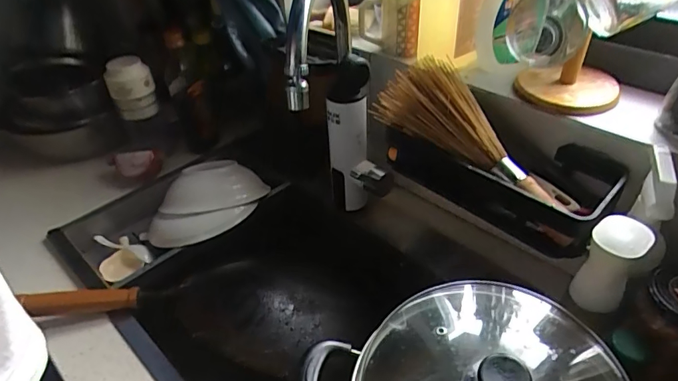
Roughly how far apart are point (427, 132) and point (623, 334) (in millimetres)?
316

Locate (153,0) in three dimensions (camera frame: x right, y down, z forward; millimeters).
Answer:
(-355, -363, 898)

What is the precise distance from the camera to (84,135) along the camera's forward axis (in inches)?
37.85

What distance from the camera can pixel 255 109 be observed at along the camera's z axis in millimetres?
937

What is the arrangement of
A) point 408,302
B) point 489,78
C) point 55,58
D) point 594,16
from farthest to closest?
1. point 55,58
2. point 489,78
3. point 594,16
4. point 408,302

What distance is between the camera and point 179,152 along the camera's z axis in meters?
1.017

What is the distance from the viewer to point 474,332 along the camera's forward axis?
0.535 meters

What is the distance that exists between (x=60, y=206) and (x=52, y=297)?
258mm

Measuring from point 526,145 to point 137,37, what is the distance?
2.671ft

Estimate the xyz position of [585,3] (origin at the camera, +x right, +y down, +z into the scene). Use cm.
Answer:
(28.9, -21.8, 54.3)

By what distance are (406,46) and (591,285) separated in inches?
17.05

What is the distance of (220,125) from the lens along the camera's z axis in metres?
0.967

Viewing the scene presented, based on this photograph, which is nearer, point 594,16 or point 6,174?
point 594,16

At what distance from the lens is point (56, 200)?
86.1cm

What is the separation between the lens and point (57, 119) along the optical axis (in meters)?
0.957

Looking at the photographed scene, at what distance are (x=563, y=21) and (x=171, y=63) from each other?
26.78 inches

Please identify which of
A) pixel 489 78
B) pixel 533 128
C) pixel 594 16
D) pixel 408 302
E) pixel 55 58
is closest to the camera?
pixel 408 302

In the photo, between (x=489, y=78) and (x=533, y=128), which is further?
(x=489, y=78)

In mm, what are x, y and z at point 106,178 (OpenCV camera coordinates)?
(-448, -23, 893)

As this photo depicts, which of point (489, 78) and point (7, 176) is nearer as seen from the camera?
point (489, 78)

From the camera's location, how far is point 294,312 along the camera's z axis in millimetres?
576

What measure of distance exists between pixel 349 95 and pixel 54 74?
0.644m

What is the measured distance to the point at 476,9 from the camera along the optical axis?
0.740 metres
